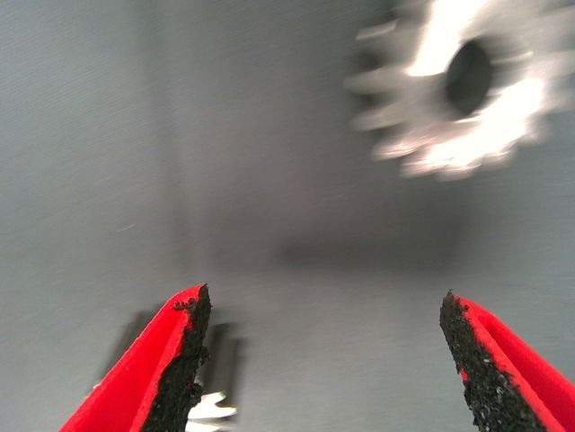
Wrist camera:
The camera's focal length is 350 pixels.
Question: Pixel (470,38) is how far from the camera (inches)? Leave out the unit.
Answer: 3.3

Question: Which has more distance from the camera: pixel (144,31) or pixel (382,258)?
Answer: pixel (382,258)

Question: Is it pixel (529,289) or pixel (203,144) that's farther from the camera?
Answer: pixel (529,289)

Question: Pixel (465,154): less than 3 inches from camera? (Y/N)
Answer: N

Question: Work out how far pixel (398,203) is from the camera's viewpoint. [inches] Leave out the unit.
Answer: 4.5

